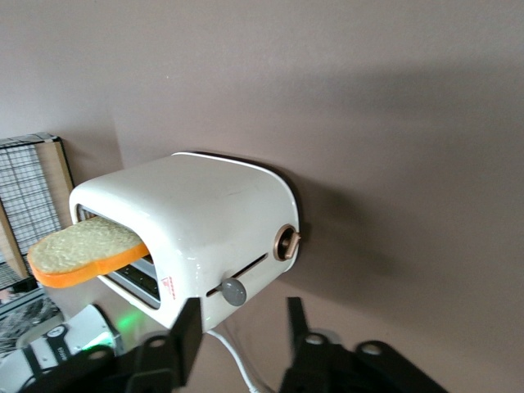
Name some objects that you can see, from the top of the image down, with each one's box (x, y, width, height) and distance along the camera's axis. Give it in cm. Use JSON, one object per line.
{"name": "white toaster", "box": [70, 152, 230, 180], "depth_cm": 26.5}
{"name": "bread slice", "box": [28, 217, 121, 70], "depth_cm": 28.3}

